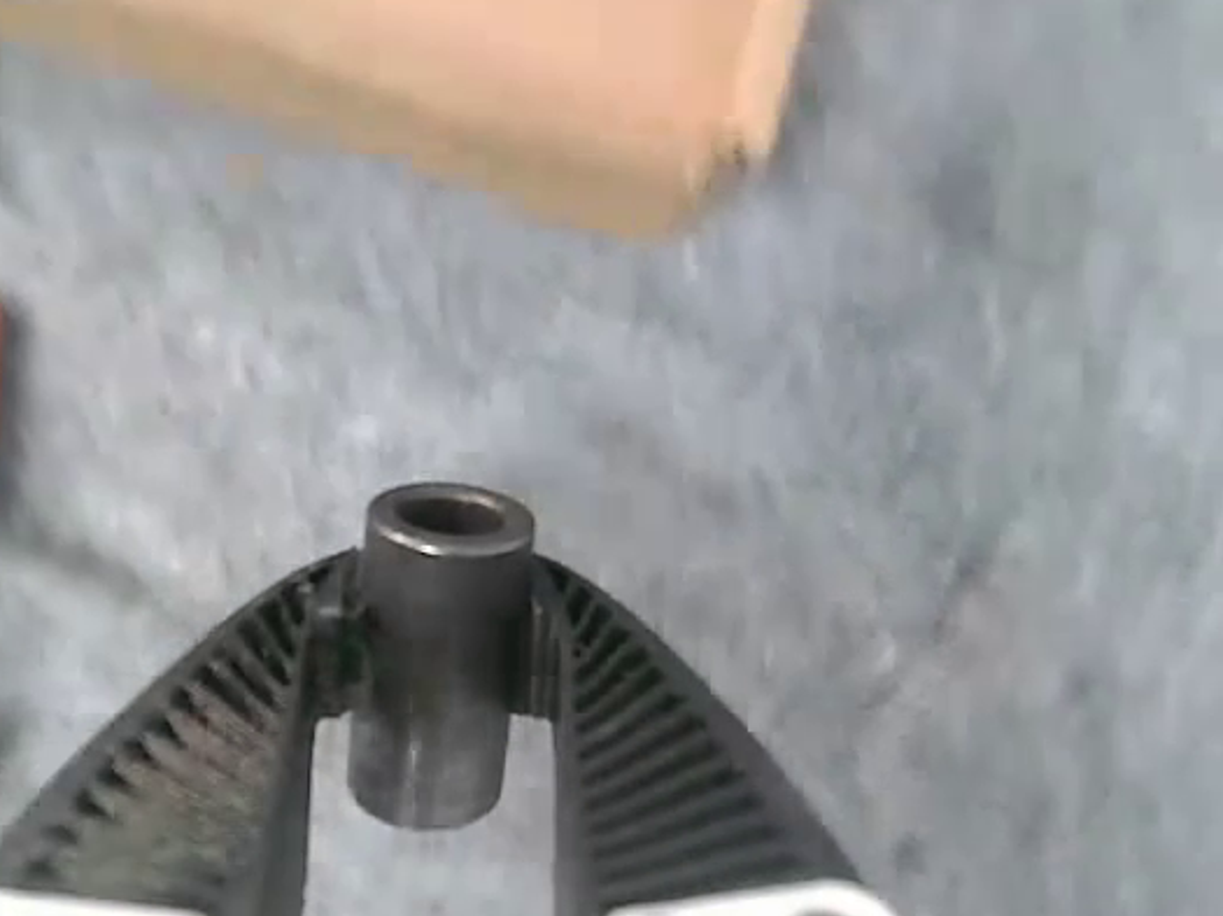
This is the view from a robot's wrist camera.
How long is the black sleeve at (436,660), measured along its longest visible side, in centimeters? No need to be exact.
It's about 4 centimeters long.
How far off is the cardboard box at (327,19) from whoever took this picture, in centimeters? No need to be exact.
That's 17 centimeters.
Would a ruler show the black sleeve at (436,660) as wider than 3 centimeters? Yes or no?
no
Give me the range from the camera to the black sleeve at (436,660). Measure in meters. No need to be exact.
Approximately 0.11 meters.
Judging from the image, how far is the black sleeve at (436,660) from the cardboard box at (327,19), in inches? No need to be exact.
~4 inches
